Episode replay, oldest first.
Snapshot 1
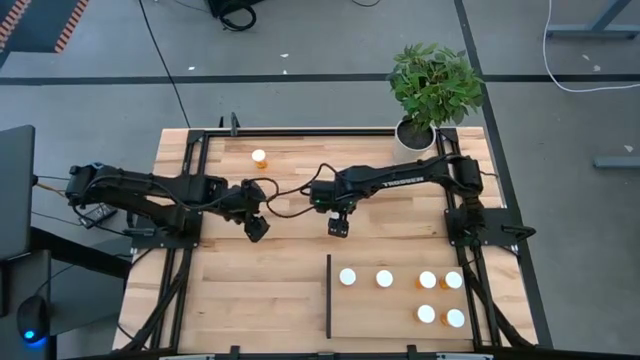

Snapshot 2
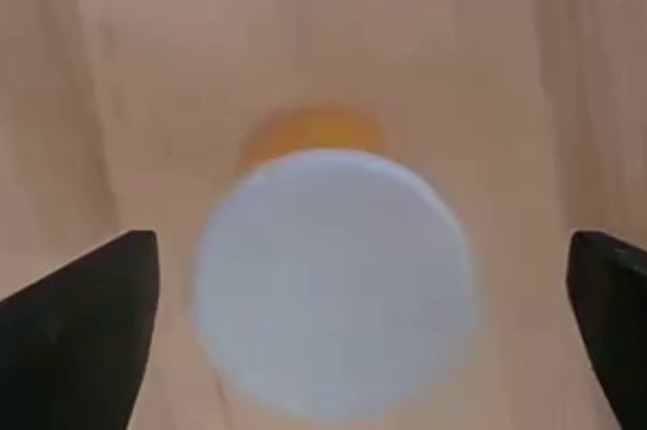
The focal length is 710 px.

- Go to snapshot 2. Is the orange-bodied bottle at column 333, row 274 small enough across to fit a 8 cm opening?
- Yep
